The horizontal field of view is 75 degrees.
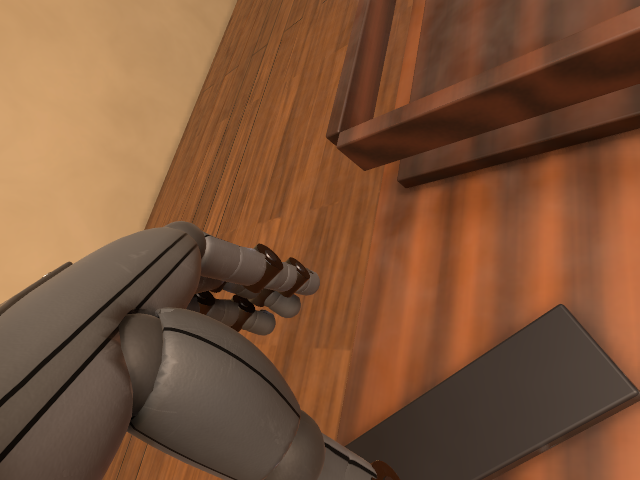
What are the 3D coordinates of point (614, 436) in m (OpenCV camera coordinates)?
(0.142, 0.095, 0.202)

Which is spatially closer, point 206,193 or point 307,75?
point 307,75

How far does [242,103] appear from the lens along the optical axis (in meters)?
2.02

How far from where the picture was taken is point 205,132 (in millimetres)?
2225

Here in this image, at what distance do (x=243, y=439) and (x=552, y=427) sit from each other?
0.631 ft

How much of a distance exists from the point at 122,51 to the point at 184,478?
7.104ft

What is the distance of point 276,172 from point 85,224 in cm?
114.8

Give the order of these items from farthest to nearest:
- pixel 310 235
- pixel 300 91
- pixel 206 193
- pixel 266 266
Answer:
pixel 206 193, pixel 300 91, pixel 310 235, pixel 266 266

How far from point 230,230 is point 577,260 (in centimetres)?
139.9

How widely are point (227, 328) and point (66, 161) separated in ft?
7.62

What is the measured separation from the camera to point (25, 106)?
6.361 feet

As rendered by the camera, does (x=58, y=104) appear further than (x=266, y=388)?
Yes

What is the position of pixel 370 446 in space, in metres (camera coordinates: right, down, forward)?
(0.033, 0.135, 0.273)

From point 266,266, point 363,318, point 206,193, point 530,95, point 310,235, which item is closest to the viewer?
point 266,266

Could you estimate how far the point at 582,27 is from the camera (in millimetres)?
294

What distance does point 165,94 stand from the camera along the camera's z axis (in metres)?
2.45

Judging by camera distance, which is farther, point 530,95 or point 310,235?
point 310,235

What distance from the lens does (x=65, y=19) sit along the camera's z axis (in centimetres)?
211.3

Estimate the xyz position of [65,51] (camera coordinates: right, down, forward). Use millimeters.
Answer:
(-1270, -941, 2093)

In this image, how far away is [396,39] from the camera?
1.32 meters

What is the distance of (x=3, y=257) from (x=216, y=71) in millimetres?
1525

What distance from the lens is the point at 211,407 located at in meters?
0.07

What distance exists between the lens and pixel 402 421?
0.869ft
